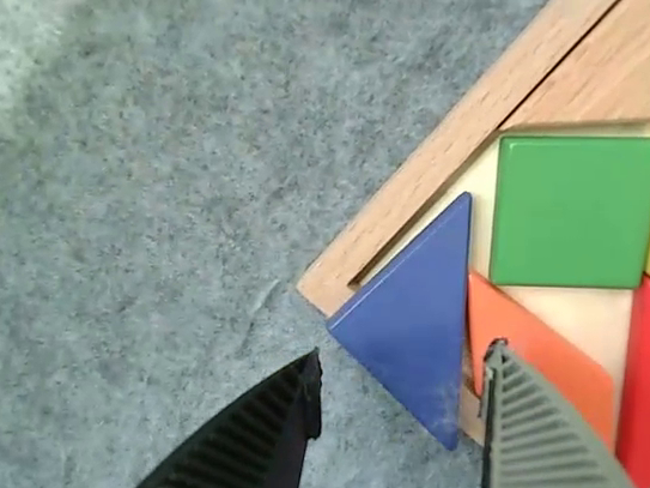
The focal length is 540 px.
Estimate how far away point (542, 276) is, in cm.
13.3
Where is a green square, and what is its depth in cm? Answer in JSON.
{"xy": [576, 198], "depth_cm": 12.6}
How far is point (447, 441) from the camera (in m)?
0.152
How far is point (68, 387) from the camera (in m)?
0.170
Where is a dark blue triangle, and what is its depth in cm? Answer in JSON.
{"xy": [401, 326], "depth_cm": 14.0}
